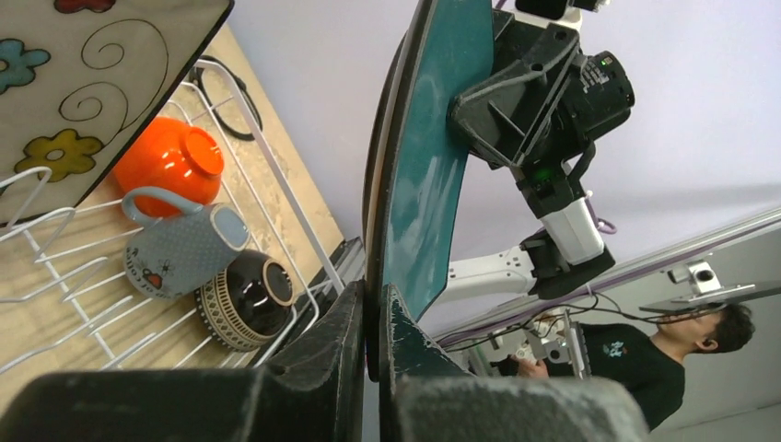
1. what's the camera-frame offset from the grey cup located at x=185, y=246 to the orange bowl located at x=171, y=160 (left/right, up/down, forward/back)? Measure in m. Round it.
Left: 0.04 m, then up: 0.08 m, then forward: 0.04 m
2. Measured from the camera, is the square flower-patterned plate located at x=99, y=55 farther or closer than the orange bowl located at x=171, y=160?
Closer
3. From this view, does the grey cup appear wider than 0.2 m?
No
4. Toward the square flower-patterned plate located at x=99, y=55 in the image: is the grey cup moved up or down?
Up
